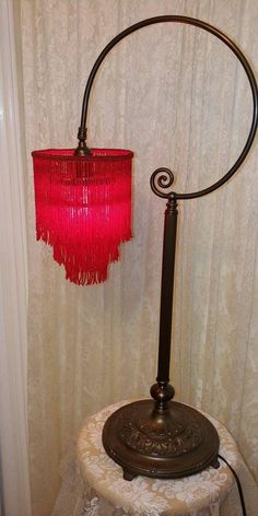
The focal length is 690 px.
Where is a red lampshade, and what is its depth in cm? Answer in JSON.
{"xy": [83, 208], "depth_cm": 104.0}
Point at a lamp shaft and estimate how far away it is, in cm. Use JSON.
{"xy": [167, 290], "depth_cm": 113.5}
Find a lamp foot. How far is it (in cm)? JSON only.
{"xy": [160, 440], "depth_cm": 115.0}
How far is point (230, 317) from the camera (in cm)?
136.1
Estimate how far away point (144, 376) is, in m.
1.443
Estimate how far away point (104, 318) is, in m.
1.409
